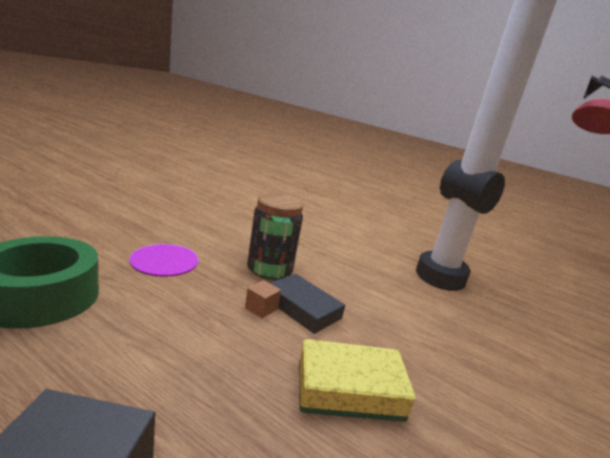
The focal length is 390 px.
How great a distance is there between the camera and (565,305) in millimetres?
652

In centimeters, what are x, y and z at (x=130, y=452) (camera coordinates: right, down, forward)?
(-9.5, 12.2, 21.7)

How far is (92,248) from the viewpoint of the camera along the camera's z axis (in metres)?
0.468

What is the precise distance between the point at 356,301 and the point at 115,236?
37.7 cm

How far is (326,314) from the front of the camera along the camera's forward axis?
1.534ft

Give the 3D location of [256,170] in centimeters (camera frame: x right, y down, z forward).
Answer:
(-13.4, -16.6, 111.2)

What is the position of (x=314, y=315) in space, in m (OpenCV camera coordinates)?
(0.011, 0.102, 0.461)

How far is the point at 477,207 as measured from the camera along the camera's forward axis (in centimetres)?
57.0

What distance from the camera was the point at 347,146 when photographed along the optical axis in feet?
5.896

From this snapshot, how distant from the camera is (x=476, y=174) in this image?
22.47 inches

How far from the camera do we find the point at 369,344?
0.463 meters

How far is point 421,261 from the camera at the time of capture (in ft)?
2.119

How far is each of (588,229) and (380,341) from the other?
107.9 cm

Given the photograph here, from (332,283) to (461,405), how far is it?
246mm

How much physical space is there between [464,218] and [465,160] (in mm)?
88

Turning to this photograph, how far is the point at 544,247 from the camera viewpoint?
93.1 cm
